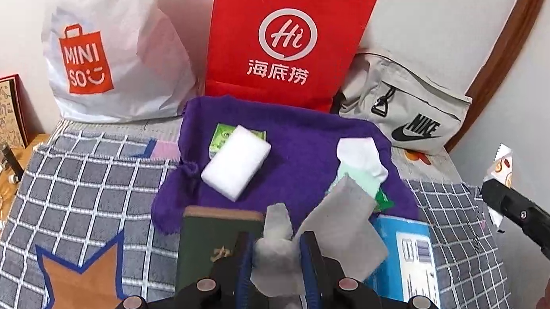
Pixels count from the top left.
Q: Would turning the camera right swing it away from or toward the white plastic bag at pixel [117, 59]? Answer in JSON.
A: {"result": "away from"}
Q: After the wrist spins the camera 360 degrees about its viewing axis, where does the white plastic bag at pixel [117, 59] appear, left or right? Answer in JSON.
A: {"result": "left"}
